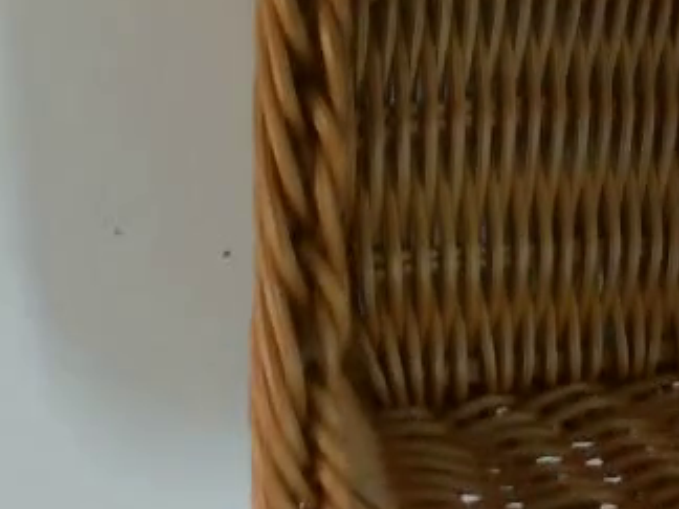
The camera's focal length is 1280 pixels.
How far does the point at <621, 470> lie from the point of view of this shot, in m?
0.250 m
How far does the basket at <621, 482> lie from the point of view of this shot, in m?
0.246 m
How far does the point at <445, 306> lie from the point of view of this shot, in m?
0.263 m
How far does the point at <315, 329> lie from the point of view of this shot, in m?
0.198 m
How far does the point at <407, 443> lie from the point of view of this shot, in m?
0.253 m
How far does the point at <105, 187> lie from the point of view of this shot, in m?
0.251 m
